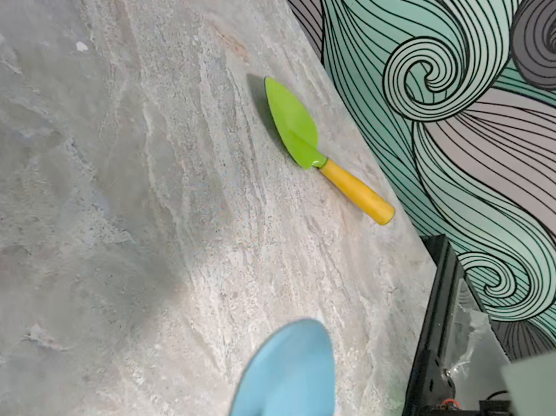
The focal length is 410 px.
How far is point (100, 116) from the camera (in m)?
0.288
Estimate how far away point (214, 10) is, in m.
0.416
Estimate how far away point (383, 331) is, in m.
0.468
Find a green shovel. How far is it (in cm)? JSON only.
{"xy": [293, 121], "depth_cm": 44.3}
